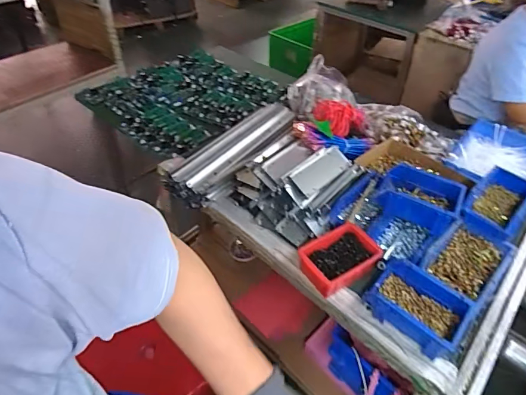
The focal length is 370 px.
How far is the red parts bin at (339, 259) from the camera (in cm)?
73.5
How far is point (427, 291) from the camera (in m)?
0.621
